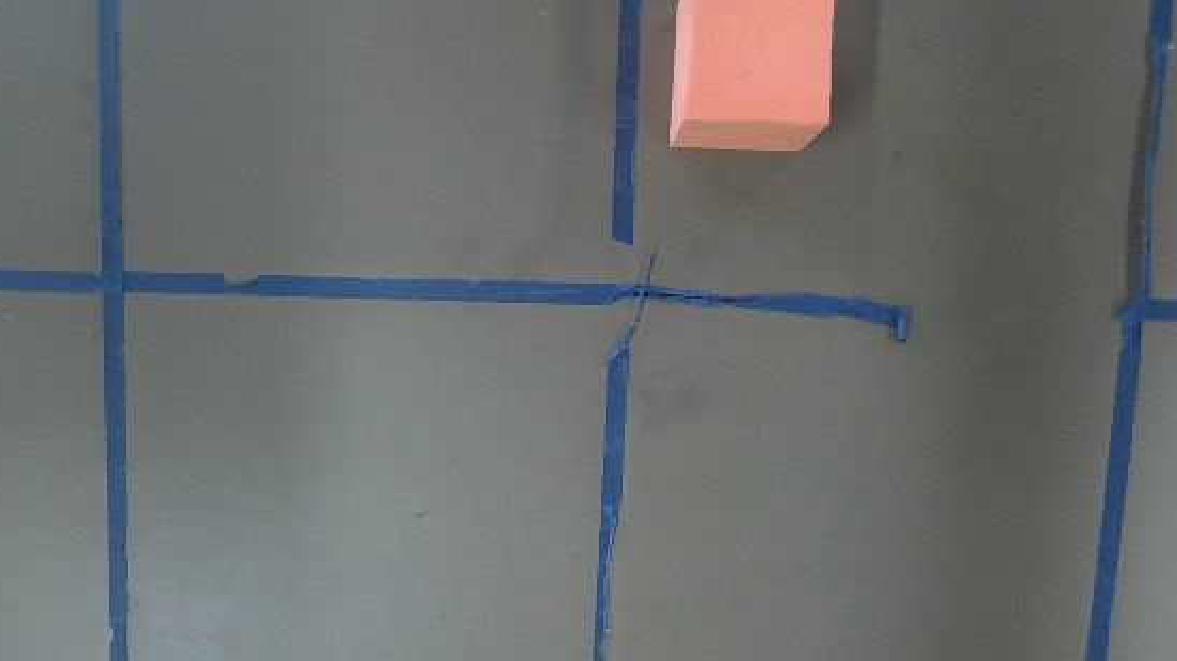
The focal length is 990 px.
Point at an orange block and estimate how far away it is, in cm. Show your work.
Position in the image: (758, 52)
Edges: (675, 51), (833, 58)
Size in pixels = √((833 - 675)² + (58 - 51)²) = 158 px
Real size ≈ 6.4 cm
Distance = focal length × real size / size in pixels = 990 × 6.4 / 158 = 40.1 cm
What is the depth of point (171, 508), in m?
0.494
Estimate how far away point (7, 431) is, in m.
0.493
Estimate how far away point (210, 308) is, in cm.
47.9
